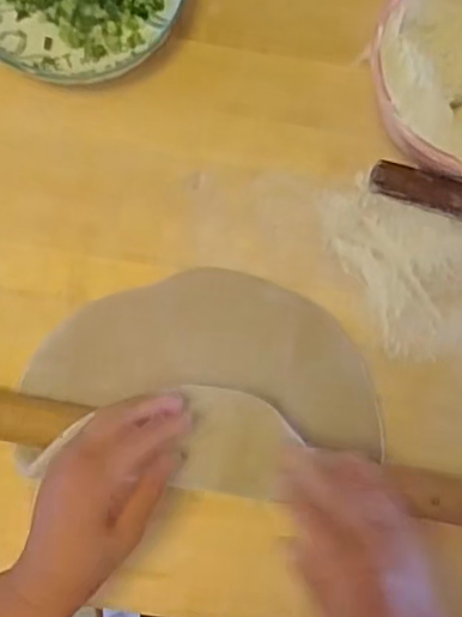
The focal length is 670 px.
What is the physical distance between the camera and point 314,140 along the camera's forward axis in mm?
549

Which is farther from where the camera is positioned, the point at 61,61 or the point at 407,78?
the point at 61,61

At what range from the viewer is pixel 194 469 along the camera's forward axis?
45.7cm

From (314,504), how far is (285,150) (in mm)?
289

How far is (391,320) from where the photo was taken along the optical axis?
527 millimetres

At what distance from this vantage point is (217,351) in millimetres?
494

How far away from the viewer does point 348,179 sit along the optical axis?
1.776ft

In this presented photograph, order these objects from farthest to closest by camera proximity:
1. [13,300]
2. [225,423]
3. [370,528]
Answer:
[13,300], [225,423], [370,528]

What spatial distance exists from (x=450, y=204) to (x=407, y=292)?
7.5 cm

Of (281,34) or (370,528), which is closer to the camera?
(370,528)

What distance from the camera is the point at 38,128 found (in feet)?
1.767

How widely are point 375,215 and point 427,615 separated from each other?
298 millimetres

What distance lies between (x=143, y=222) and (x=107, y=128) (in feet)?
0.260

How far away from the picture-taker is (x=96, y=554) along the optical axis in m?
0.394

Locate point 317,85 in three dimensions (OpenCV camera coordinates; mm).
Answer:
(71, -178, 554)

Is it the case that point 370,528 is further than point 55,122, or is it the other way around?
point 55,122

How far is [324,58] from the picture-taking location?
55.7 centimetres

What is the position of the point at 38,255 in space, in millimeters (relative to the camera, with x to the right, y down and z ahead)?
(-145, -38, 524)

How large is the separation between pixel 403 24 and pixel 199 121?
16.7 centimetres

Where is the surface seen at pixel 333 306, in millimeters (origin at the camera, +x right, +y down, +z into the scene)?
(81, 0, 527)

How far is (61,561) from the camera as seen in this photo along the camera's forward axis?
0.391 metres

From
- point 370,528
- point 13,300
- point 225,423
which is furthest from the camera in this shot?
point 13,300

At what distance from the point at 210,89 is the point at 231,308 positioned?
0.592 ft
